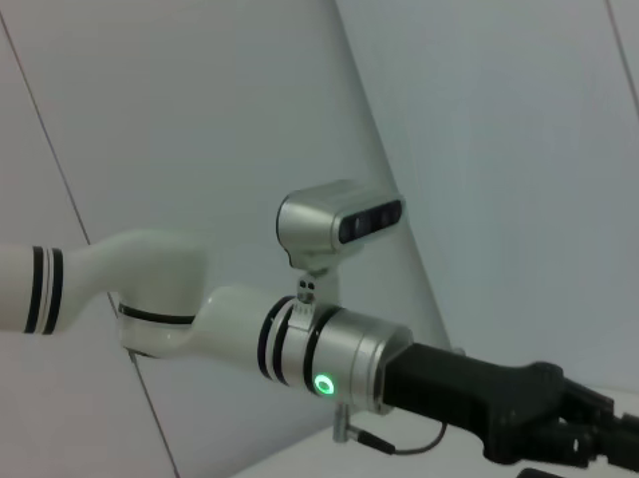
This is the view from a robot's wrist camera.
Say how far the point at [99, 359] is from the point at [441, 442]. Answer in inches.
About 16.2 inches.
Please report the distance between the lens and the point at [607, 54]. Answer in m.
Roughly 0.768 meters from the viewpoint.
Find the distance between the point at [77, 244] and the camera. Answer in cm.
The depth is 95.6 centimeters.
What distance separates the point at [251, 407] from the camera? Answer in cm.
The camera is 104.2 centimeters from the point at [251, 407].
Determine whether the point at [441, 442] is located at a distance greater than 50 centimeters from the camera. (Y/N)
Y
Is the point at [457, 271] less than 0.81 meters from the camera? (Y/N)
N
